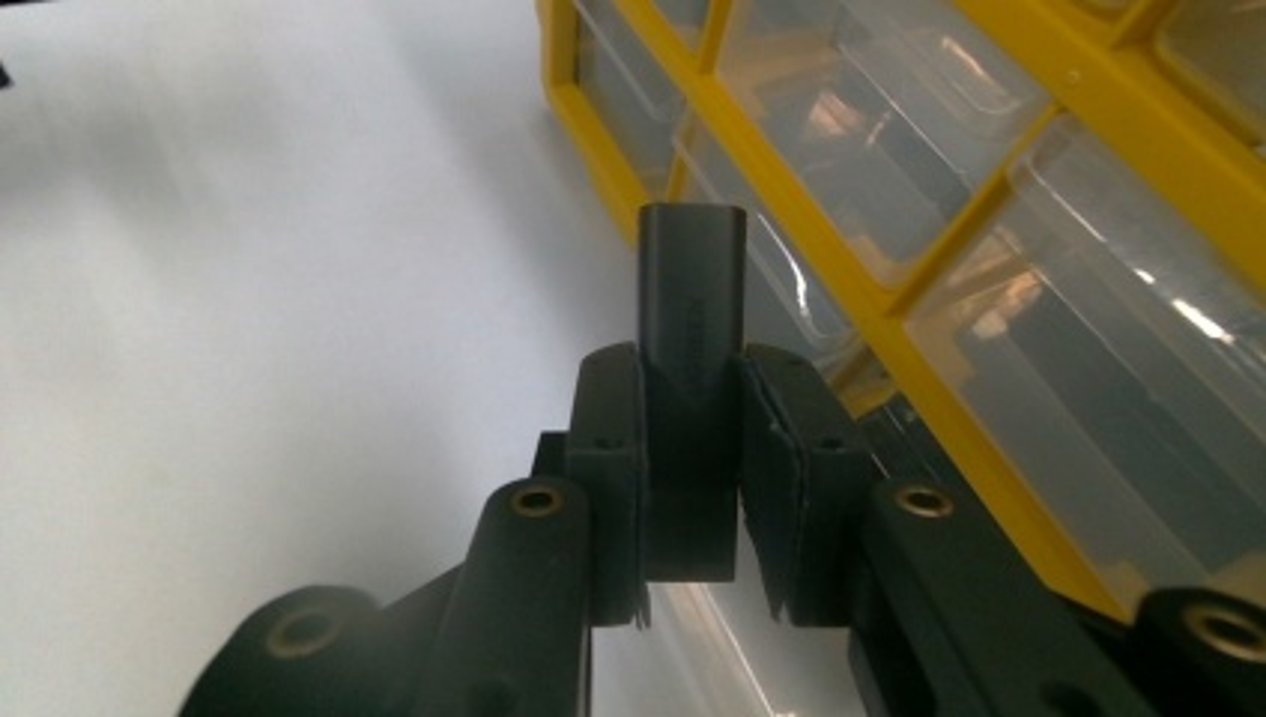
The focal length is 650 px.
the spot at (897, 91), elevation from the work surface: 16.8 cm
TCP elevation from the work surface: 18.2 cm
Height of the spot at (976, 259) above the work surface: 15.3 cm
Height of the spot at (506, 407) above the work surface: 0.0 cm
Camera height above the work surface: 28.2 cm
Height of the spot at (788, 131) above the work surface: 13.0 cm
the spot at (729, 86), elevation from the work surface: 12.2 cm
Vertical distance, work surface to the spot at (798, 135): 13.2 cm
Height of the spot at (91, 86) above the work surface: 0.0 cm
